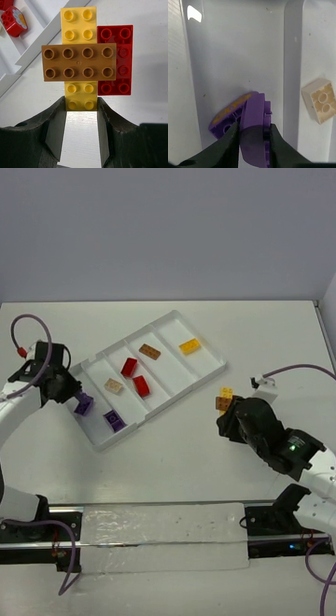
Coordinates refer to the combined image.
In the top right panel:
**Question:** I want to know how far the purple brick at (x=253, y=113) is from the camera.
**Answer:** 14.5 centimeters

